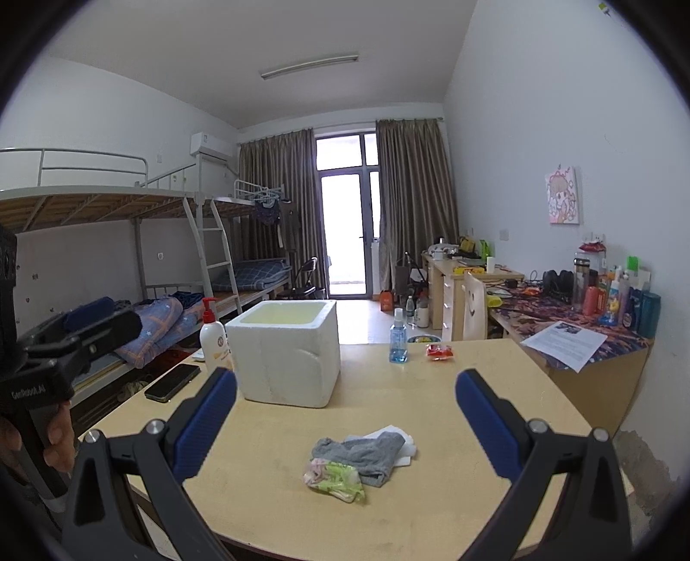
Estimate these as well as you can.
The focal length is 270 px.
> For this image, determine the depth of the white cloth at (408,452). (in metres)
0.311 meters
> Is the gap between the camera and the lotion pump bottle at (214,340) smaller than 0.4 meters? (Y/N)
N
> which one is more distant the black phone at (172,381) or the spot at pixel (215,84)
The spot at pixel (215,84)
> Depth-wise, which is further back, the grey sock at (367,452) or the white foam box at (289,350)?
The white foam box
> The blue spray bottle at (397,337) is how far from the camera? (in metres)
0.594 meters
